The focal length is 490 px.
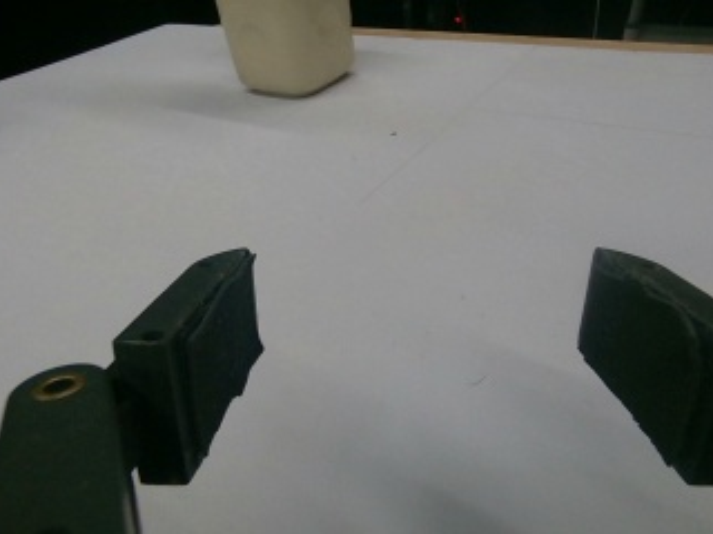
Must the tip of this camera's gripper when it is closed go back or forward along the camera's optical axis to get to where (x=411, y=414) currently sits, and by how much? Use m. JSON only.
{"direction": "forward", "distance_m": 0.042}

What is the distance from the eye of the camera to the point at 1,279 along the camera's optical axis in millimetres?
239

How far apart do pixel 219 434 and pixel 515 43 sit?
0.422m

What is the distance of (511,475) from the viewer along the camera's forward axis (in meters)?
0.135

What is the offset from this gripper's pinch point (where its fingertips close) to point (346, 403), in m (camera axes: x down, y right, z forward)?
(0.039, -0.018, 0.048)

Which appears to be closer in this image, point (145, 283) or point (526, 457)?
point (526, 457)

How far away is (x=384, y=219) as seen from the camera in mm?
237

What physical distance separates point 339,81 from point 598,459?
347 mm

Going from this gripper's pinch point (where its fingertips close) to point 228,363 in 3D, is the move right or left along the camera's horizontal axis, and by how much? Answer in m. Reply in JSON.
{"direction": "left", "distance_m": 0.037}

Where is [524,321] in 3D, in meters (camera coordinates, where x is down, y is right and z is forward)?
(0.020, 0.062, 0.177)

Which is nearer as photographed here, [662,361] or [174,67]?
[662,361]

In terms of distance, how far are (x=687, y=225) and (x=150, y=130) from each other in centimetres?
34.7

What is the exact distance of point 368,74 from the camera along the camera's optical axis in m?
0.404

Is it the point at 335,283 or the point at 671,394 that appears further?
the point at 335,283

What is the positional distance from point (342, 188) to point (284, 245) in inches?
2.15

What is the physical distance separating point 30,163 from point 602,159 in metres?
0.369

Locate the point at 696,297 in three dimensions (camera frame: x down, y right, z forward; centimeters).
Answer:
(0.5, 5.5, 7.5)

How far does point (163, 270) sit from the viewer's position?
228 millimetres

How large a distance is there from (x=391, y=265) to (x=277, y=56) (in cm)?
22.7

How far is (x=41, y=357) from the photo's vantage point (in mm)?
194

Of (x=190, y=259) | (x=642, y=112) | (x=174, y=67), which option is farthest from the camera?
(x=174, y=67)

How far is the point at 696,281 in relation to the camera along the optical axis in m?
0.181

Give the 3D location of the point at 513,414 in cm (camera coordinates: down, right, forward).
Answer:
(4.6, 4.9, 14.9)

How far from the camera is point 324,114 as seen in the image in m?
0.348

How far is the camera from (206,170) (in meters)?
0.301

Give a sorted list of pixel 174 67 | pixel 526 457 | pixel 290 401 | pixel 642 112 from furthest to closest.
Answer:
pixel 174 67
pixel 642 112
pixel 290 401
pixel 526 457

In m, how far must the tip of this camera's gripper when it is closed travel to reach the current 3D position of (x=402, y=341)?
0.068
